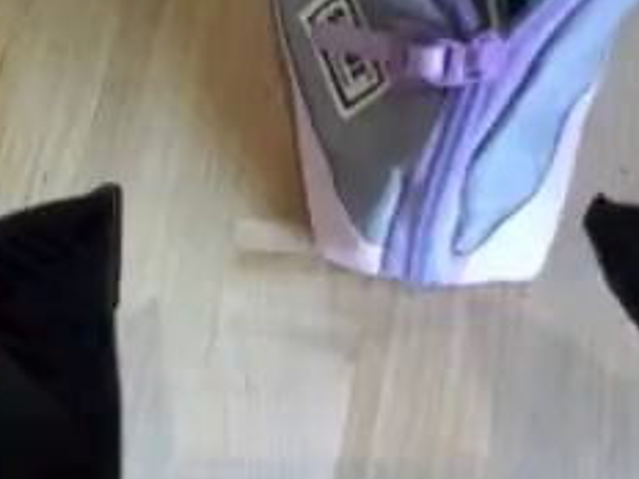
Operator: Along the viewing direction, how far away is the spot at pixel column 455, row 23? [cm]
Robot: 27.0 cm
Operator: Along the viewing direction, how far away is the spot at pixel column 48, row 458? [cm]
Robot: 10.3 cm
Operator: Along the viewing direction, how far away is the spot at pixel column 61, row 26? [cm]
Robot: 36.1 cm
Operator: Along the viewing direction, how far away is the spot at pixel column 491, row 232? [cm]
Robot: 30.9 cm
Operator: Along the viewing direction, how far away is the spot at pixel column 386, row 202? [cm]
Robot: 29.9 cm
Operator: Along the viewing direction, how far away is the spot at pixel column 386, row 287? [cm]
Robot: 33.8 cm
